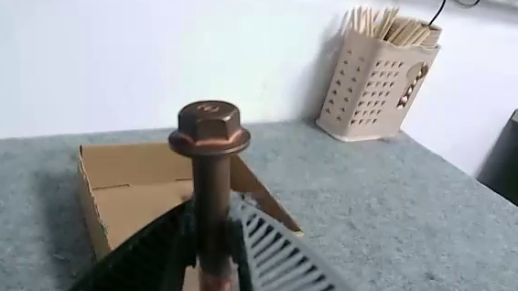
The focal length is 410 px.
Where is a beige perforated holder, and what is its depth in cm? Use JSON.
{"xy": [378, 77], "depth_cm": 58.0}
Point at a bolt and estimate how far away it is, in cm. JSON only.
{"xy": [210, 134], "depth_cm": 10.0}
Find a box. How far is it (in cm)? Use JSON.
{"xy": [132, 182], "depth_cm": 41.2}
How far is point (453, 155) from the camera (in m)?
0.970
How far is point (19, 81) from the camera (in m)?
0.419
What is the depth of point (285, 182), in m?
0.491
